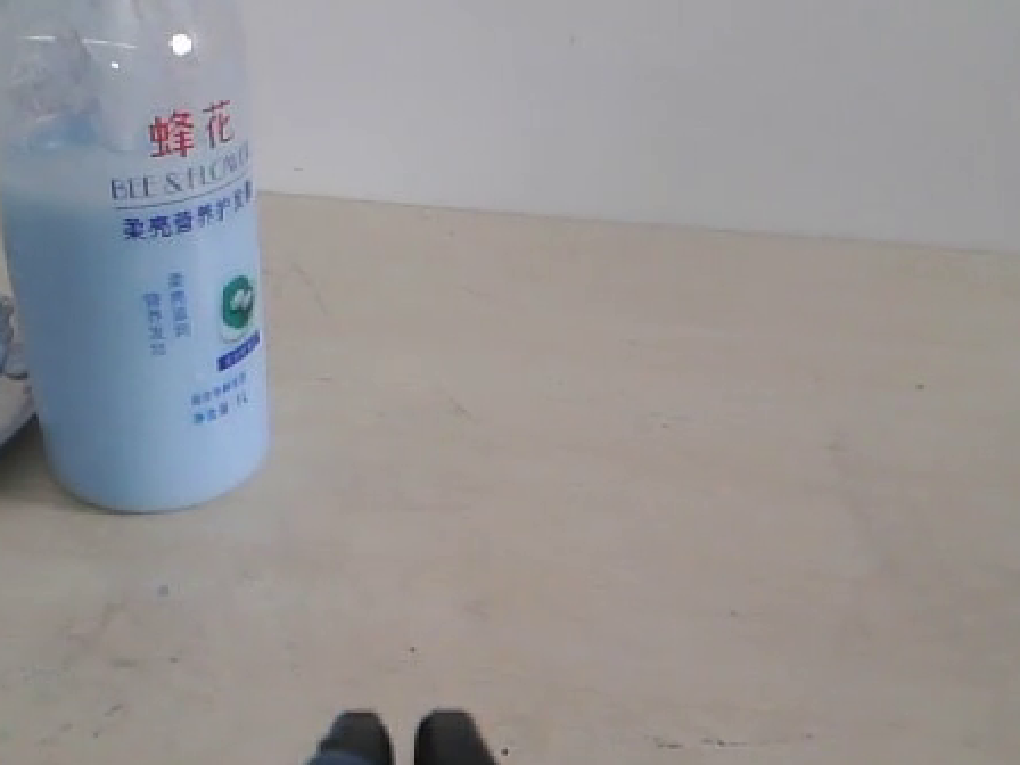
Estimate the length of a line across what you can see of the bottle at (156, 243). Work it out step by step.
True size ≈ 8.5 cm
Endpoints: (5, 256), (257, 235)
Apparent size = √((257 − 5)² + (256 − 235)²) = 253 px
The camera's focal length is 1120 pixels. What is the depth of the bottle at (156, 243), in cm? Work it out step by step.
Depth = focal length × true size / apparent size = 1120 × 8.5 / 253 = 37.6 cm
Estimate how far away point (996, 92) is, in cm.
59.0
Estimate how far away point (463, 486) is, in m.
0.439
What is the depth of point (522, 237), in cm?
64.1
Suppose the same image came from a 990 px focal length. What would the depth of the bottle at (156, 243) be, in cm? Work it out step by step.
Depth = focal length × true size / apparent size = 990 × 8.5 / 253 = 33.3 cm
